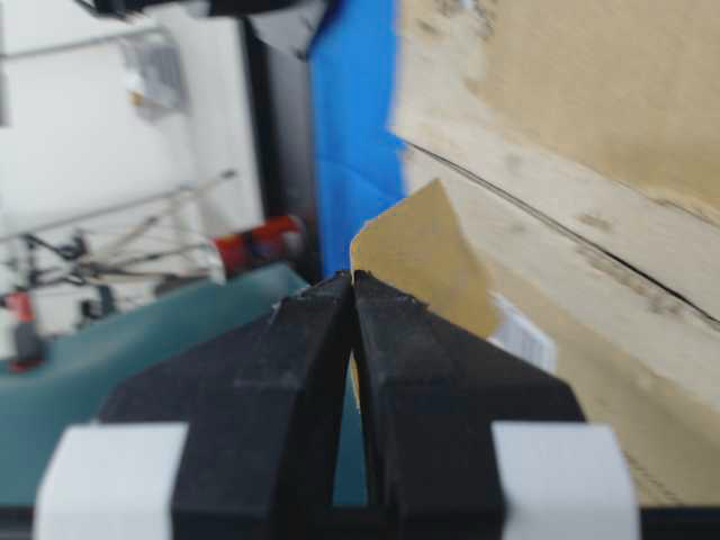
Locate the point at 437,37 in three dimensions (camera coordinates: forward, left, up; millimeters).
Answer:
(223, -28, 71)

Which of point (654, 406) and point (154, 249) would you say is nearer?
point (654, 406)

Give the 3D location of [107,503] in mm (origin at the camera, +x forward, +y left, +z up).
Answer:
(62, 21, -21)

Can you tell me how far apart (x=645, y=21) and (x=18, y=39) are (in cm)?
349.6

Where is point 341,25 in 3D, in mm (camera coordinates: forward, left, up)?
(460, 4, 154)

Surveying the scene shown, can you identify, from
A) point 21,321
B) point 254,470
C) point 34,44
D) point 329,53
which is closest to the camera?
point 254,470

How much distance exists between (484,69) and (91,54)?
338.5cm

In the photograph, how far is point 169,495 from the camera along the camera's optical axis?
0.204 ft

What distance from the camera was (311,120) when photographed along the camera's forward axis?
0.578 meters

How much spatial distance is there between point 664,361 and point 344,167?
1.253ft

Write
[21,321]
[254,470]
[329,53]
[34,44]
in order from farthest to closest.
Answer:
[34,44] → [21,321] → [329,53] → [254,470]

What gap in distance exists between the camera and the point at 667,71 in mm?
157

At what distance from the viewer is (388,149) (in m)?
0.464

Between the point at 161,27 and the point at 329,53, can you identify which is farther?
the point at 161,27

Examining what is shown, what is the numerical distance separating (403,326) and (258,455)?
4.2cm

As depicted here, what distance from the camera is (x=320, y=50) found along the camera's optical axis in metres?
0.505

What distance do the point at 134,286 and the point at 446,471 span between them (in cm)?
391.0

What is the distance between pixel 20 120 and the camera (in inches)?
126.35

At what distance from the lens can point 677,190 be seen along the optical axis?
16.3 cm

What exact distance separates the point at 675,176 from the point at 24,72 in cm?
347.4

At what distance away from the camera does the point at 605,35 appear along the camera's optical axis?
168mm

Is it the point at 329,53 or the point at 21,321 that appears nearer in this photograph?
the point at 329,53

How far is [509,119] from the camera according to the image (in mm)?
208
